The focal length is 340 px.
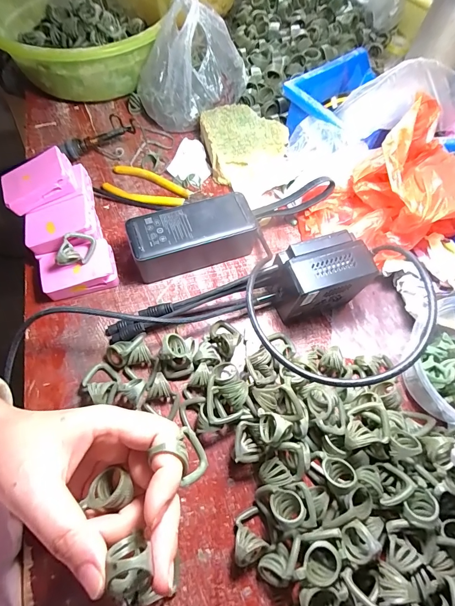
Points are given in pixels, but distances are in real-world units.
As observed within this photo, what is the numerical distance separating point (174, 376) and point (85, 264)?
0.145 metres

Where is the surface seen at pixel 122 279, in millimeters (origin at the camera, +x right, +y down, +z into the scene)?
(-114, -27, 360)

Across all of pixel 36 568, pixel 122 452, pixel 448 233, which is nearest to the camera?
pixel 122 452

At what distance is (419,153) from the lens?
13.67 inches

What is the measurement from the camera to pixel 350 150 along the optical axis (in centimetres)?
37.8

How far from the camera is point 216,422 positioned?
277 mm

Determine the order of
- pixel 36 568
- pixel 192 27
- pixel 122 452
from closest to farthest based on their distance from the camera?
pixel 122 452 < pixel 36 568 < pixel 192 27

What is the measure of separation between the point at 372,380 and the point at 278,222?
25.5cm

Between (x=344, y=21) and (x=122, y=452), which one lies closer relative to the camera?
(x=122, y=452)

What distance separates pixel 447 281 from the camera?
1.030 ft

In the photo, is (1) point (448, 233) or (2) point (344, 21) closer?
(1) point (448, 233)

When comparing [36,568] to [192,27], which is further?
[192,27]

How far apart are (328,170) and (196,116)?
192 mm

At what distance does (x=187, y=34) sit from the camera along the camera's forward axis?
38.2 cm

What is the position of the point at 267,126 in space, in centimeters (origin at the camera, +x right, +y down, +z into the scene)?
(5.1, -23.0, 43.0)

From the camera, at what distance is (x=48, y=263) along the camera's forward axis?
1.109 ft

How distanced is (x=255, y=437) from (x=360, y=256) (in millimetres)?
180

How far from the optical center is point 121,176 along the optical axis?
423 mm

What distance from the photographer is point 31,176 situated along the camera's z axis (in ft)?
1.086

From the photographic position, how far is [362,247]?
12.05 inches

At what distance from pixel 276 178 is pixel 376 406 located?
0.906 ft

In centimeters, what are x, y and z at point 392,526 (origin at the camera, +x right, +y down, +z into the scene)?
(11.9, 16.2, 25.8)

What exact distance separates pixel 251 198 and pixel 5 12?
44.9 centimetres
